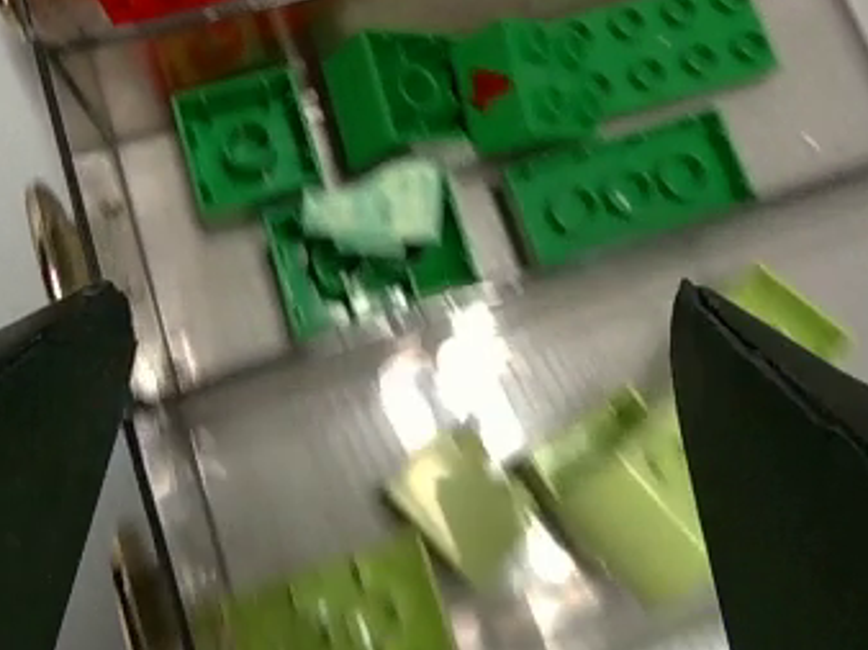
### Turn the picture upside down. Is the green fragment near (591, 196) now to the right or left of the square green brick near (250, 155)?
left

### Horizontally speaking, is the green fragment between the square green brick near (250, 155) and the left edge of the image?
no

